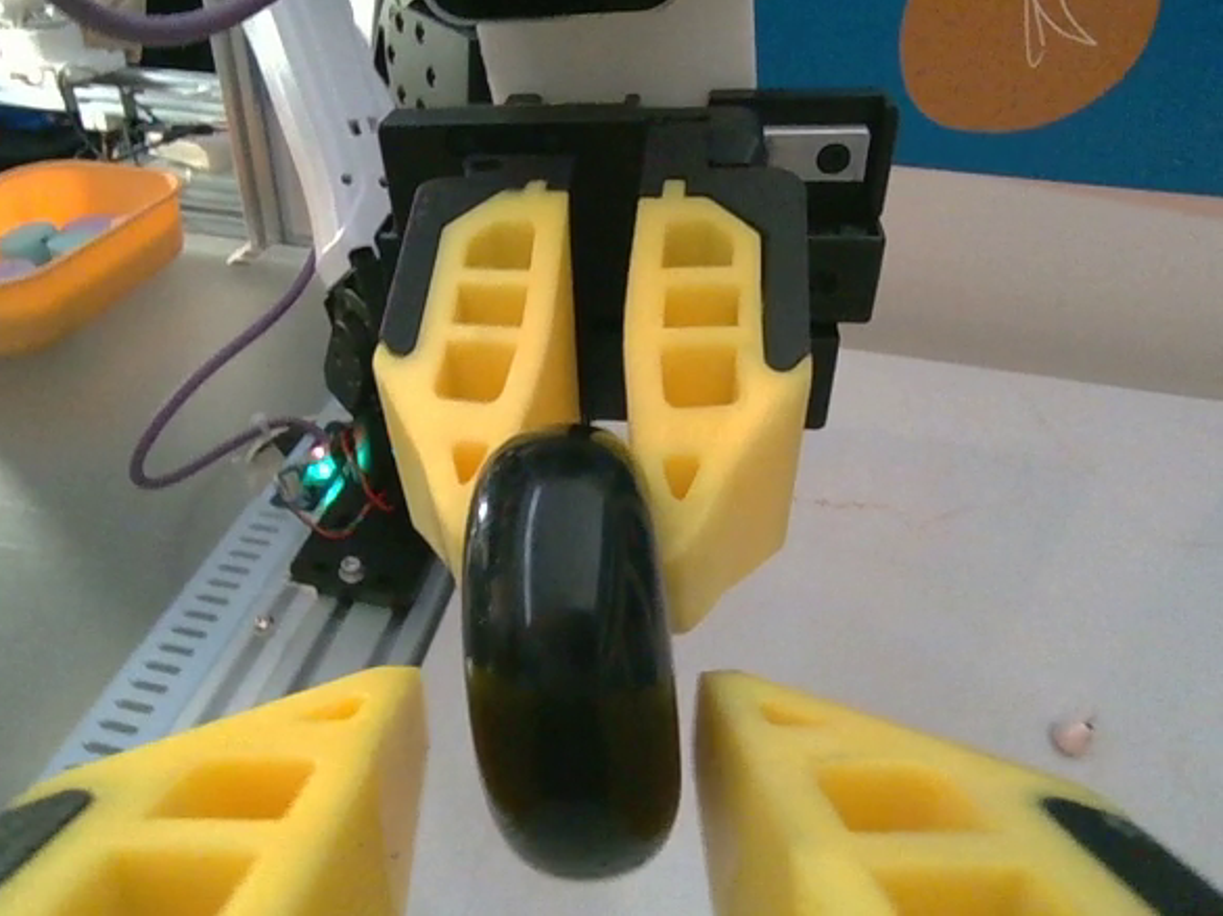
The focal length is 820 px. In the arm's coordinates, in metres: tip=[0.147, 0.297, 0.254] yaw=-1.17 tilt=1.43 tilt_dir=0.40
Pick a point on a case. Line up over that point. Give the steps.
Case: at (575, 687)
Spot straight below the gripper: (561, 707)
Gap right in the picture ≈ 0.000 m
Gap up in the picture ≈ -0.012 m, after correcting for the viewing angle (in raw pixels, the point is above the landing spot)
Picture right, in the arm's axes = (cos(yaw), sin(yaw)) = (cos(-1.17), sin(-1.17)) = (0.390, -0.921)
Picture up, in the arm's axes = (-sin(yaw), cos(yaw)) = (0.921, 0.390)
Move = gap right × picture right + gap up × picture up = 0.000 × (0.390, -0.921) + (-0.012) × (0.921, 0.390) = (-0.011, -0.005) m
Target = tip + move = (0.147, 0.297) + (-0.011, -0.005) = (0.136, 0.292) m
Distance to move = √((-0.011)² + (-0.005)²) = 0.012 m
Lined up before moving (within 0.02 m)? 0.012 < 0.02, so yes
